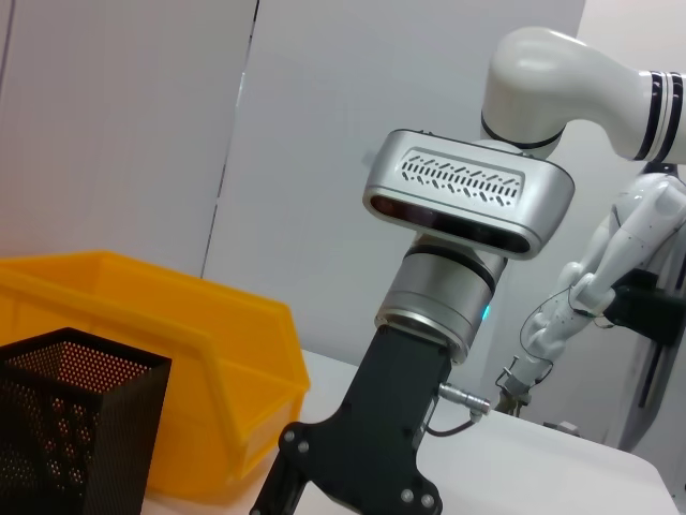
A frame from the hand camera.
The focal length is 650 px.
Give me the range from the camera to pixel 607,268. A rough figure will do.
Answer: 6 feet.
What depth would a depth sensor at the camera report for pixel 644,44? A rough figure will do.
Answer: 7 feet.
Which has the larger depth value, pixel 26,403 or pixel 582,237?
Answer: Pixel 582,237.
Pixel 511,333 or pixel 135,328: which one is farther away from the camera?
Answer: Pixel 511,333.
Find the distance between pixel 336,326 and the camera. A rough figure will do.
Answer: 3 feet.
